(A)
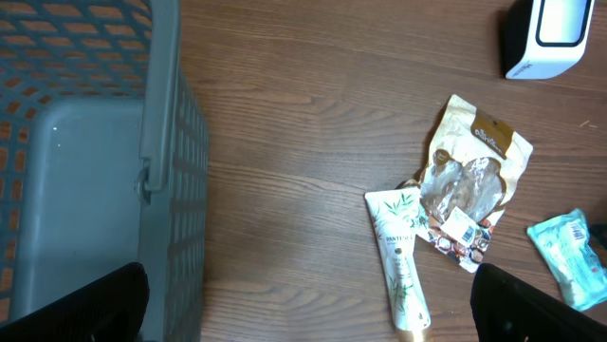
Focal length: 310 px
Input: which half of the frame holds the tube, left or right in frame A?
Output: Right
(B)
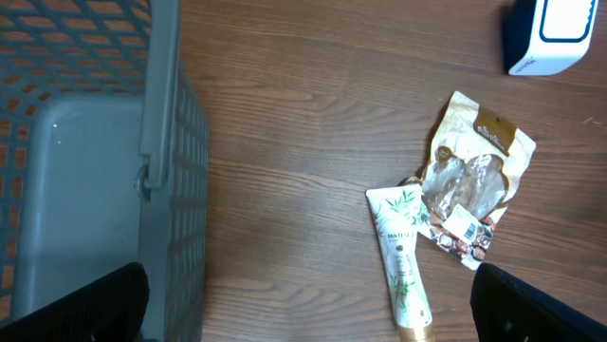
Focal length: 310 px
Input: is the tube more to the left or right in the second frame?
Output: Right
